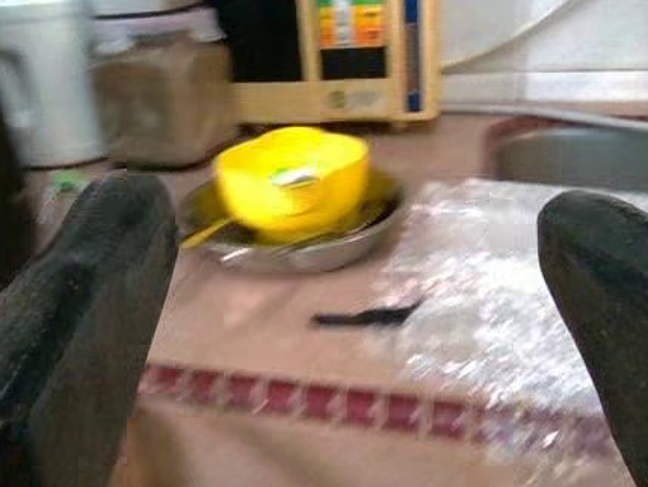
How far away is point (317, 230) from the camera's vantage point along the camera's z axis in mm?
409

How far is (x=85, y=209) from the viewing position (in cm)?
8.7

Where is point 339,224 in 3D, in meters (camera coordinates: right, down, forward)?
(0.010, -0.013, 0.420)

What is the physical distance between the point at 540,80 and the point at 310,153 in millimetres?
398

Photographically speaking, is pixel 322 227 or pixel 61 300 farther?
pixel 322 227

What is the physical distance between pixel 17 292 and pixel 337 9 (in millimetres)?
573

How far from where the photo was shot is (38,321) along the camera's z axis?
0.065 metres

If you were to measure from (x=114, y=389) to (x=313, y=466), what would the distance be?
248 millimetres

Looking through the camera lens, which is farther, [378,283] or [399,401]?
[378,283]

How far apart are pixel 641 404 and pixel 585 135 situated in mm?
648

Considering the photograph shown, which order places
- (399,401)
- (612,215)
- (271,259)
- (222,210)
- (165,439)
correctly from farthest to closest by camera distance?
(222,210)
(271,259)
(165,439)
(399,401)
(612,215)

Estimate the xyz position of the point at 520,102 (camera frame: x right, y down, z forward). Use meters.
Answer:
(0.242, -0.175, 0.739)

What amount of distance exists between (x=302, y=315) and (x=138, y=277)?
0.904 feet

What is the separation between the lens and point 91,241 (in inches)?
3.09

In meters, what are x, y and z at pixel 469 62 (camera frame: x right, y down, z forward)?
(0.180, -0.225, 0.742)

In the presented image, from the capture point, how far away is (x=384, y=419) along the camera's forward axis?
0.288 metres

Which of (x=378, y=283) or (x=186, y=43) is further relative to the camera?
(x=186, y=43)

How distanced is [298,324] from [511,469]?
135mm

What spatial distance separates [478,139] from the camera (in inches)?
24.60

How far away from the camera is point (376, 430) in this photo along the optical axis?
11.29 inches

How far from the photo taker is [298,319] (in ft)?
1.165

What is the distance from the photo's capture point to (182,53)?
0.550m

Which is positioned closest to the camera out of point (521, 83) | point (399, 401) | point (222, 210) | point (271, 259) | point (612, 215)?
point (612, 215)
